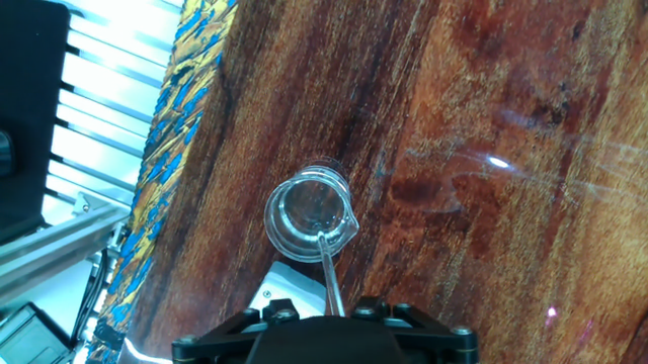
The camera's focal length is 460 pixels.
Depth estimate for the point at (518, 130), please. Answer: approx. 48.8 cm
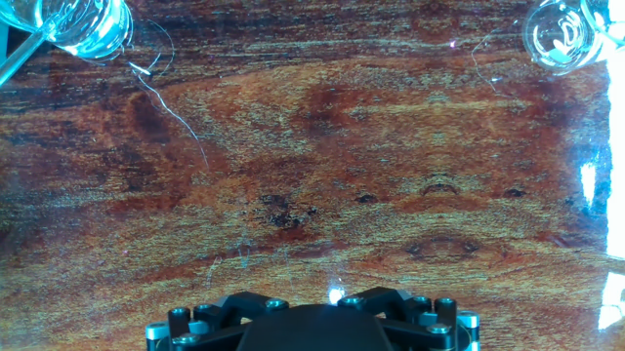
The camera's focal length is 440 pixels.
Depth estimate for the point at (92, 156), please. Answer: approx. 44.1 cm
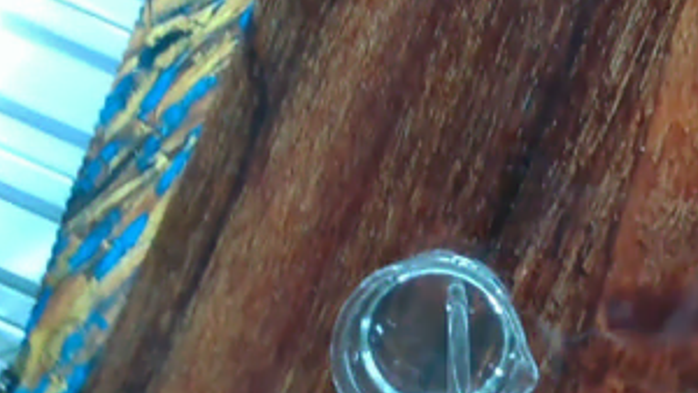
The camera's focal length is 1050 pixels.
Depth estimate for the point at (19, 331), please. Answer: approx. 54.9 cm
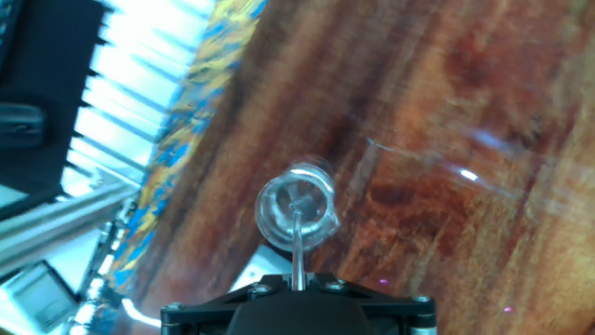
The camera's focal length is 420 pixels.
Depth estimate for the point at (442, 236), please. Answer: approx. 51.9 cm
